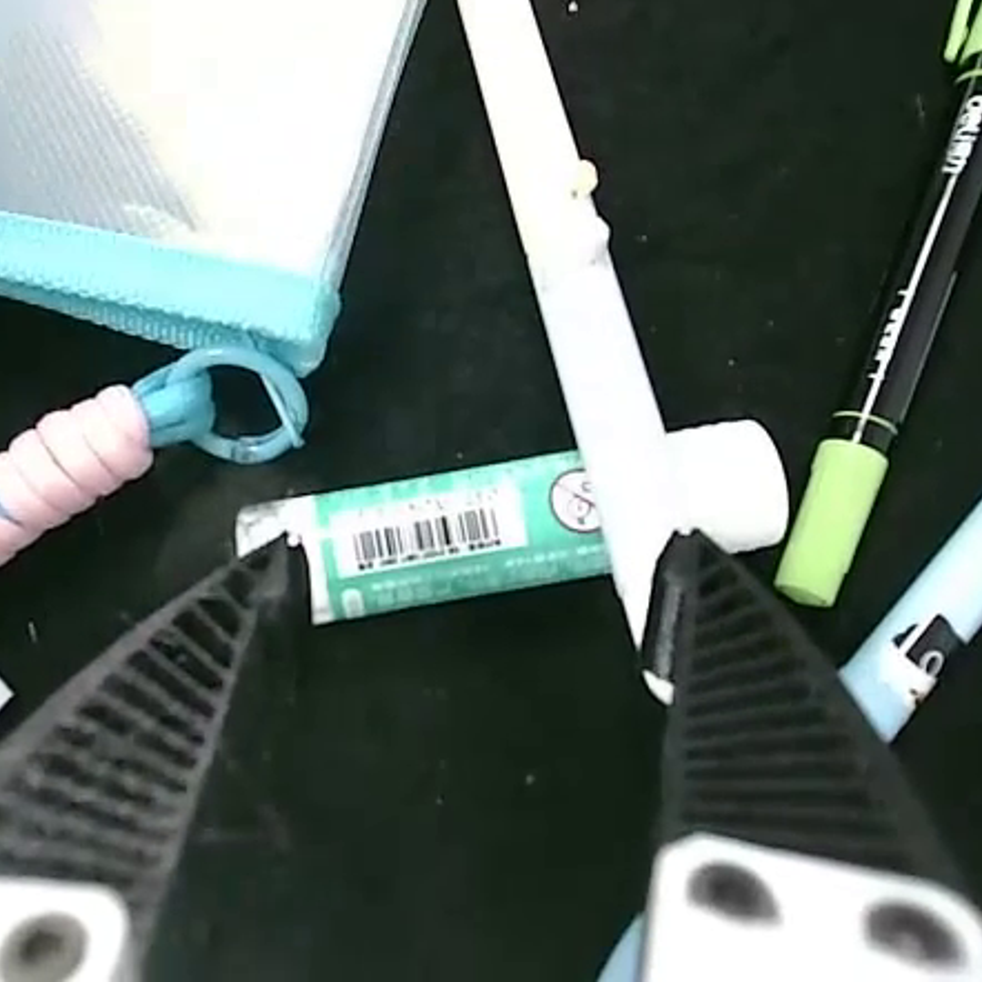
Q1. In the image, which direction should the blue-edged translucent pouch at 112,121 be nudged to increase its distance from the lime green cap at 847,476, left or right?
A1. left

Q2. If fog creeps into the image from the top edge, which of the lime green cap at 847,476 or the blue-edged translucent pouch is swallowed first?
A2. the blue-edged translucent pouch

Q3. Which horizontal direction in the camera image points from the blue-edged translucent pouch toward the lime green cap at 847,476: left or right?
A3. right

